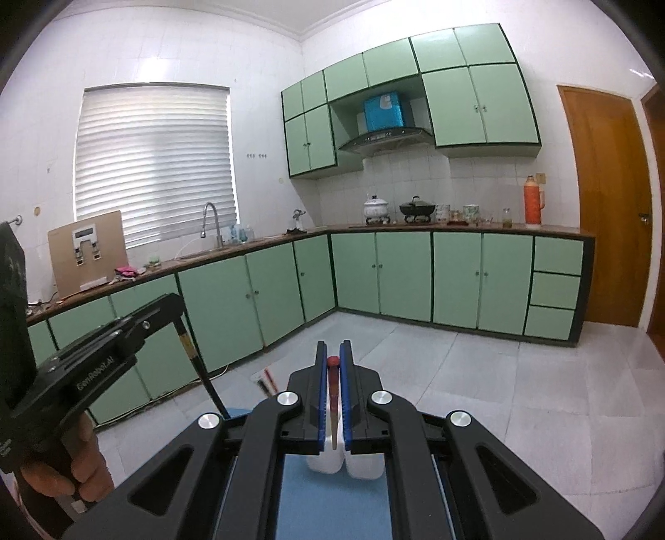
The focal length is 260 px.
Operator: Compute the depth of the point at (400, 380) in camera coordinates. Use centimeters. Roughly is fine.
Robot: 135
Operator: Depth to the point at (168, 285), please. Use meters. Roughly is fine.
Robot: 1.24
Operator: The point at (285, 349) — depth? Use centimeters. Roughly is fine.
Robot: 184
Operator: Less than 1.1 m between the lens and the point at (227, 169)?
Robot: No
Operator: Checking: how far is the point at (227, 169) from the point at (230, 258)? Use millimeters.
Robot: 991
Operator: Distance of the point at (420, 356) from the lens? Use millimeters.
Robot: 1545
